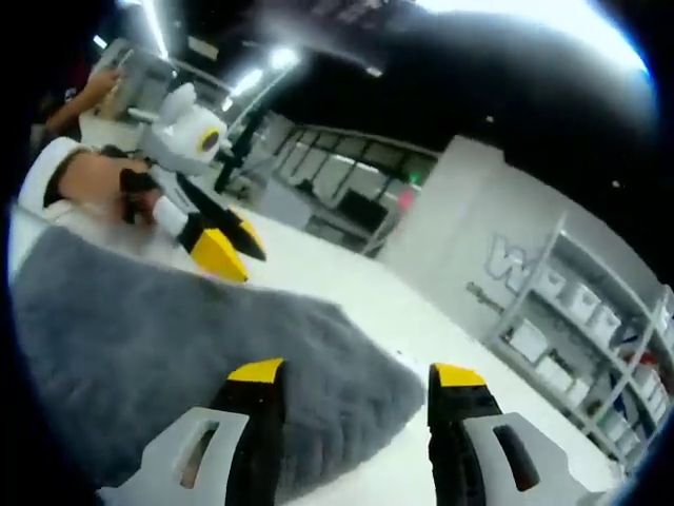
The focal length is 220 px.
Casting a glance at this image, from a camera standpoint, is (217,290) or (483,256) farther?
(483,256)

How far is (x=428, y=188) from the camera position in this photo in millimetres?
2514

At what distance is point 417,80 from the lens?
216.6cm

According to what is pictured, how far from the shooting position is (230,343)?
5.17 inches

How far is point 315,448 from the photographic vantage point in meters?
0.093

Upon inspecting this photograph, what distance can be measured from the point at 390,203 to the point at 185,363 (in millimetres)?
3698

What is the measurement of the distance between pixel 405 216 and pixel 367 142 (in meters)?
2.419

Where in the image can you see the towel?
[158, 348]

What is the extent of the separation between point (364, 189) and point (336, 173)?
919 mm

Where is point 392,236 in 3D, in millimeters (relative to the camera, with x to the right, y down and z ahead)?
(488, -311, 2680)

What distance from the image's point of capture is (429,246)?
2423 millimetres

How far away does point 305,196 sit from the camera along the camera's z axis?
2.440 m

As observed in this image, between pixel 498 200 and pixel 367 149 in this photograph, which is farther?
pixel 367 149

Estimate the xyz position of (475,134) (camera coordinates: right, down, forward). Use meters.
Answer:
(1.607, -1.666, 2.238)

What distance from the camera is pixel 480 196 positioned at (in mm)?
2279

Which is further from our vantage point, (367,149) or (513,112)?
(367,149)

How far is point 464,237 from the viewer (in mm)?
2355

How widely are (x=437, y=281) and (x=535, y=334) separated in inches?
51.11
